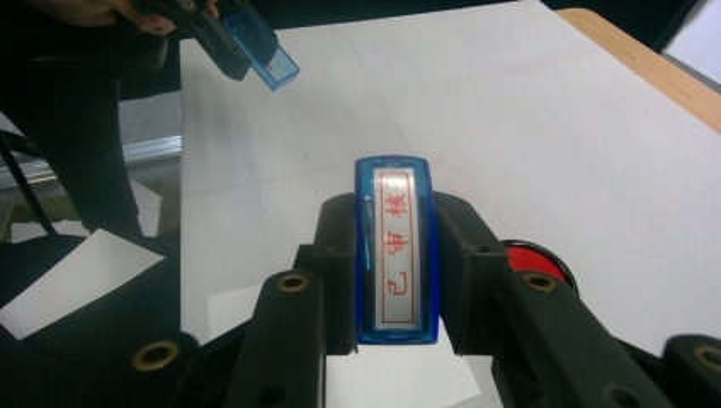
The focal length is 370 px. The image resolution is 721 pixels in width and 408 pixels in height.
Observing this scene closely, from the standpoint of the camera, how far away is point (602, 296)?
9.90 inches

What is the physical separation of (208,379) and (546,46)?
517 millimetres

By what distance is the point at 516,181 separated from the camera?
317mm

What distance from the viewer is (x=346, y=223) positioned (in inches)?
3.47

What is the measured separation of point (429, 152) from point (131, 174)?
1196 mm

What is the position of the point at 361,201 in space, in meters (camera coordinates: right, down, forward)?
(0.000, 0.000, 0.091)

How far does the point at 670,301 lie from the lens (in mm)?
250

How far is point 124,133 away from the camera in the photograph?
133.2cm

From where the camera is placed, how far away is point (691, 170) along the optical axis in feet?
1.075

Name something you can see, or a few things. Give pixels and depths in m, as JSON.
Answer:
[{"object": "blue stamp", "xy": [397, 247], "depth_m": 0.087}]

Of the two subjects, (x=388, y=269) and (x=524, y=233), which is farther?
(x=524, y=233)

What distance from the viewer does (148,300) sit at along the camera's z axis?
0.873 ft

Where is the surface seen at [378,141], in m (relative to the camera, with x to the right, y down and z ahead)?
(0.017, -0.057, 0.344)

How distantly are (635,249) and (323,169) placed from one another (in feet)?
0.824

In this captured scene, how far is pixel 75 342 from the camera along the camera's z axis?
23.3 cm

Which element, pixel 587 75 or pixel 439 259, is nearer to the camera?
pixel 439 259

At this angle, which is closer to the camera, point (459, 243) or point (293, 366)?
point (293, 366)
